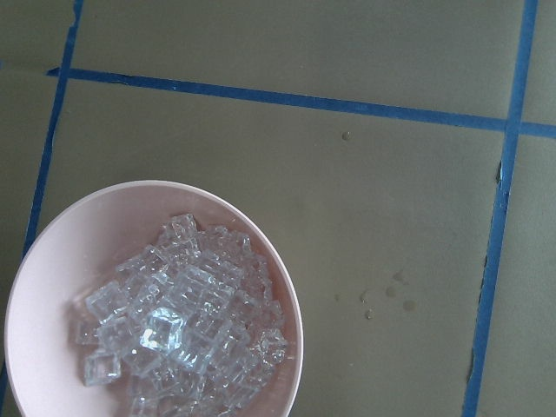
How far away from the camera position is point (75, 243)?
0.295m

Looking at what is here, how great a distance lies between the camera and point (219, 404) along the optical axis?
30.3 centimetres

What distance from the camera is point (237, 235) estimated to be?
0.302 metres

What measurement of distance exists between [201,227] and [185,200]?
42mm

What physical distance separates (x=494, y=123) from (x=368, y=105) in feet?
0.334

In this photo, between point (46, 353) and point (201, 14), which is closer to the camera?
point (46, 353)

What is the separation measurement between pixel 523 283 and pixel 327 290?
0.501 feet

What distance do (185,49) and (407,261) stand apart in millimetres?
271

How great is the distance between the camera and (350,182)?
339 millimetres

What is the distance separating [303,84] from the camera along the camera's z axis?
0.350 meters

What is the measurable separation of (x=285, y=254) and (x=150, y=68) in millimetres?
211

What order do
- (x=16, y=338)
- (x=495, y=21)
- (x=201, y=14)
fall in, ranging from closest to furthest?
(x=16, y=338)
(x=495, y=21)
(x=201, y=14)

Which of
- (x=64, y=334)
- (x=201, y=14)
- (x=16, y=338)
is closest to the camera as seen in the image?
(x=16, y=338)

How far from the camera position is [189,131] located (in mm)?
362

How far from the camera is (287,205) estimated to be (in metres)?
0.346

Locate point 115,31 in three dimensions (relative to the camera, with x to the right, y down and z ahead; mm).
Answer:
(-155, -166, 379)

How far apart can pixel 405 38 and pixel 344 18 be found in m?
0.055

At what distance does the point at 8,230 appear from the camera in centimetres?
38.1

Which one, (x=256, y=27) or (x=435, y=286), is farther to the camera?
(x=256, y=27)

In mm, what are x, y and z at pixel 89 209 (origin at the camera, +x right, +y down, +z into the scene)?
(-131, 2, 277)

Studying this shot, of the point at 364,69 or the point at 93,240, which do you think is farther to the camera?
the point at 364,69

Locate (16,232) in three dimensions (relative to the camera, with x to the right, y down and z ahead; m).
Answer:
(-0.248, 0.024, 0.380)

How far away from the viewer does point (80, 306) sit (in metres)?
0.319
